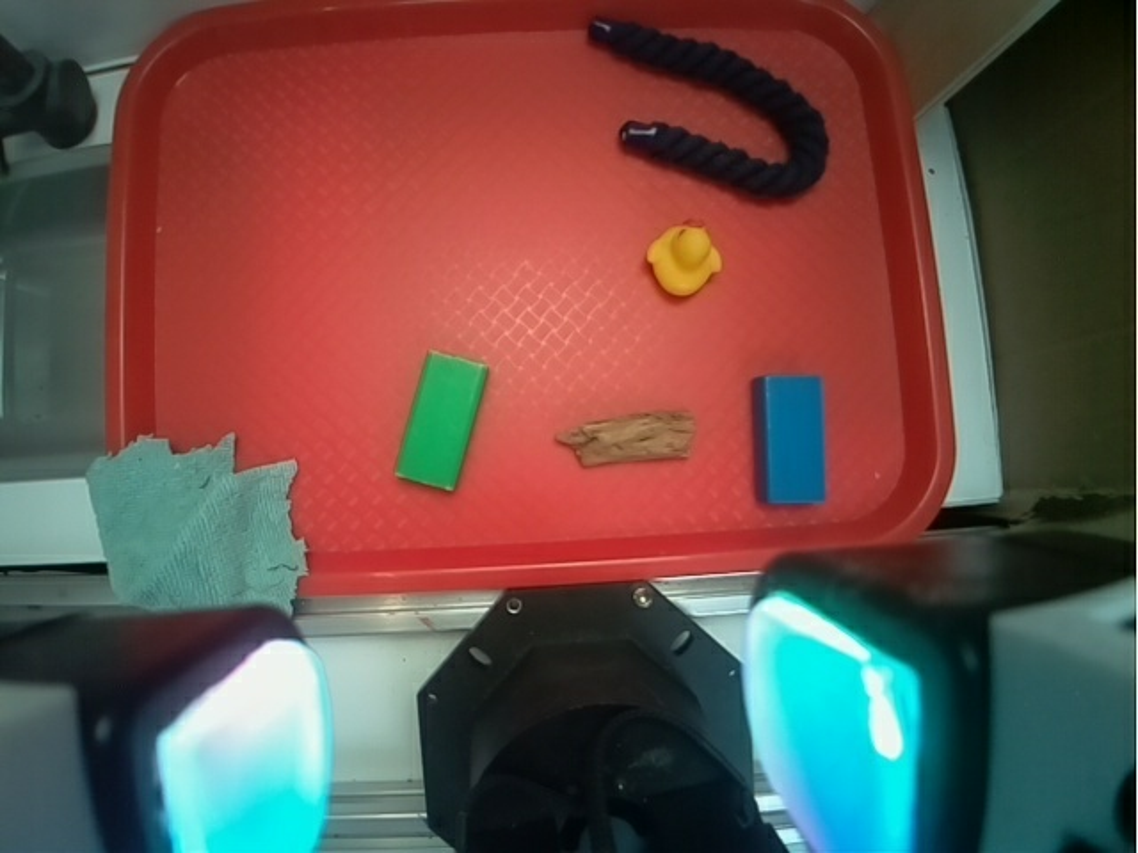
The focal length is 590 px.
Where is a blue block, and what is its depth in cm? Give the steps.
Location: (790, 438)
Edge pixels: (788, 375), (791, 504)
Apparent size = √((791 − 788)² + (504 − 375)²) = 129 px
Actual size ≈ 6.0 cm
Depth = focal length × actual size ÷ apparent size = 590 × 6.0 ÷ 129 = 27.4 cm
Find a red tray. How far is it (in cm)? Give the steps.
Location: (285, 215)
Edge pixels: (109, 298), (937, 298)
Apparent size = 937 − 109 = 828 px
Actual size ≈ 39.9 cm
Depth = focal length × actual size ÷ apparent size = 590 × 39.9 ÷ 828 = 28.4 cm
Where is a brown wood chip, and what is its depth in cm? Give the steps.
Location: (628, 438)
Edge pixels: (563, 444), (694, 433)
Apparent size = √((694 − 563)² + (444 − 433)²) = 131 px
Actual size ≈ 6.0 cm
Depth = focal length × actual size ÷ apparent size = 590 × 6.0 ÷ 131 = 27.0 cm
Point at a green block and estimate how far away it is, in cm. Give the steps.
Location: (441, 420)
Edge pixels: (424, 486), (459, 358)
Apparent size = √((459 − 424)² + (486 − 358)²) = 133 px
Actual size ≈ 6.0 cm
Depth = focal length × actual size ÷ apparent size = 590 × 6.0 ÷ 133 = 26.6 cm
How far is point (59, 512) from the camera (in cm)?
27.8
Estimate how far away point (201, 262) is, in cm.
27.7
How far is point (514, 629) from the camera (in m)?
0.25
